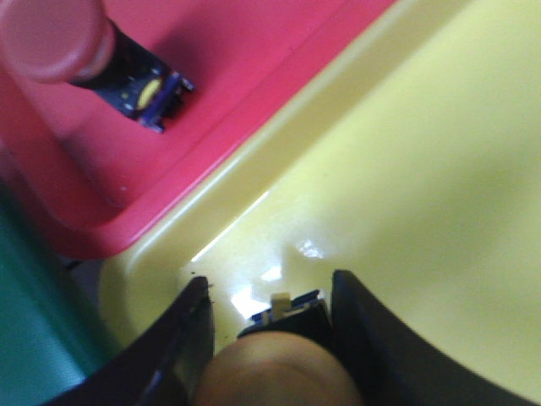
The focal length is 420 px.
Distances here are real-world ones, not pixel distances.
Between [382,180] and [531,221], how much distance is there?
0.204 ft

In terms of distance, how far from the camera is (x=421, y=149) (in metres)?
0.189

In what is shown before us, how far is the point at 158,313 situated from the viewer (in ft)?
0.605

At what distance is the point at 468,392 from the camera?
61 millimetres

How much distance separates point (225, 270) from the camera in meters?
0.202

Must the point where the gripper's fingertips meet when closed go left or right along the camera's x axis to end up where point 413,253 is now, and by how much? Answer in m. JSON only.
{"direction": "right", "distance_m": 0.062}

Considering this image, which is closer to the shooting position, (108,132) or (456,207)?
(456,207)

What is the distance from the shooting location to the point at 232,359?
0.093 meters

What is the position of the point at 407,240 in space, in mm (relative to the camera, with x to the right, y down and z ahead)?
(62, 21, 186)

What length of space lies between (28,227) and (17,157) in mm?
50

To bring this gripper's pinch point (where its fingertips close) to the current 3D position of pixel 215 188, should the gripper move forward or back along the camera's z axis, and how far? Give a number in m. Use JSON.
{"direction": "forward", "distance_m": 0.061}

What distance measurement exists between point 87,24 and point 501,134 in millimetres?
170

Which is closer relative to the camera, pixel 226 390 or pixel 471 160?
pixel 226 390

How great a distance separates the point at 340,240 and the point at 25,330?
5.06 inches

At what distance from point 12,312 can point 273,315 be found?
0.092 m

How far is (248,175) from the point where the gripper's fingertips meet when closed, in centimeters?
8.0

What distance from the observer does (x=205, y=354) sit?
0.098 meters

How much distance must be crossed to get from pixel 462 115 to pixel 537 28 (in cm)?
4.9

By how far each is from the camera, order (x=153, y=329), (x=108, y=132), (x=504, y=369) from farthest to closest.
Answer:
(x=108, y=132) → (x=504, y=369) → (x=153, y=329)

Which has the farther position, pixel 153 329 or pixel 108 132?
pixel 108 132

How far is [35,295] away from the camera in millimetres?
146

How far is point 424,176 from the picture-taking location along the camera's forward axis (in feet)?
0.615

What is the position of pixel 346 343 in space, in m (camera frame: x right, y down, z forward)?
(0.018, 0.035, 0.099)

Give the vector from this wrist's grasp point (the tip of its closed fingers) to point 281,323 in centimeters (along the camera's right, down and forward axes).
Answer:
(0.1, 0.5, 0.1)

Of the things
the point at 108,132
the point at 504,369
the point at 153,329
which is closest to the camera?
the point at 153,329

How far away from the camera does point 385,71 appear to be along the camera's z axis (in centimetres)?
19.0

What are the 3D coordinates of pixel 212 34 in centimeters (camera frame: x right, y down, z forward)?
(-2.8, -8.1, 21.5)
